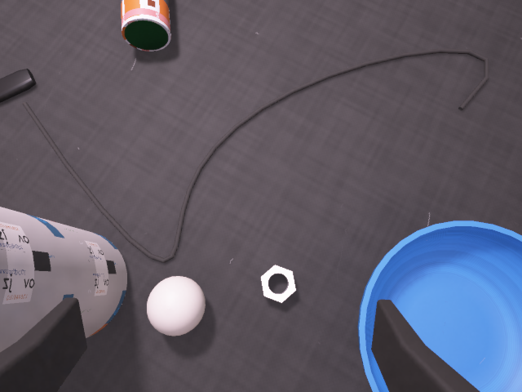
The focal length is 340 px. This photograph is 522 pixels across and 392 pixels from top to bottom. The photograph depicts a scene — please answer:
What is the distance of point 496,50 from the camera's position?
252 millimetres

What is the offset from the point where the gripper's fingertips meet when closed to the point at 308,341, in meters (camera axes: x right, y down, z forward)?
(0.038, 0.050, 0.107)

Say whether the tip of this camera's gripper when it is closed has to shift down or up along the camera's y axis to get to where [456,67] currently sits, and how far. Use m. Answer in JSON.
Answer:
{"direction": "up", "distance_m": 0.132}

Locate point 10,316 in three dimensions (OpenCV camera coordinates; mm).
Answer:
(-85, 41, 115)

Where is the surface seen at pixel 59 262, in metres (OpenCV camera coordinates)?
(-0.085, 0.028, 0.143)

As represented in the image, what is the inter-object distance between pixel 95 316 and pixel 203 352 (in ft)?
0.22

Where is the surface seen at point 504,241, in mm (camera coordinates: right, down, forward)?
(137, 25, 190)

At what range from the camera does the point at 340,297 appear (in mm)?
211

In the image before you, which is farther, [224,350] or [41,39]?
[41,39]

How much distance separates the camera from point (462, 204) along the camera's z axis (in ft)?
0.73

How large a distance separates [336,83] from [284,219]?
10.8 cm

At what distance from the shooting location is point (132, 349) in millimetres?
205

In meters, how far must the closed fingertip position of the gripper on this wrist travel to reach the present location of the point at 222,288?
0.12

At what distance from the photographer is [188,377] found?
20.1 centimetres

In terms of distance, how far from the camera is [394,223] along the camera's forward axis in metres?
0.22

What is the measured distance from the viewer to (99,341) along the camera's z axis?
0.21 meters

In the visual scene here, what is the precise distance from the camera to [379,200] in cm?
22.5

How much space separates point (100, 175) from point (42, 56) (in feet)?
0.36

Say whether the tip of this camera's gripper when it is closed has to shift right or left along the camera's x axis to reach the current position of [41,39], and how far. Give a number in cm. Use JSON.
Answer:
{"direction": "left", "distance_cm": 15.9}

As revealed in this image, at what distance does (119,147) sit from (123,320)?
4.53 inches

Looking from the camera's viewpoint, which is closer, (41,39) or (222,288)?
(222,288)

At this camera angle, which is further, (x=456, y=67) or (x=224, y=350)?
(x=456, y=67)

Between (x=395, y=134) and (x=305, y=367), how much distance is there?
16.4 cm

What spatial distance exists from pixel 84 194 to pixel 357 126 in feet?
0.64

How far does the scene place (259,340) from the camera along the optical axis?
20.5 cm
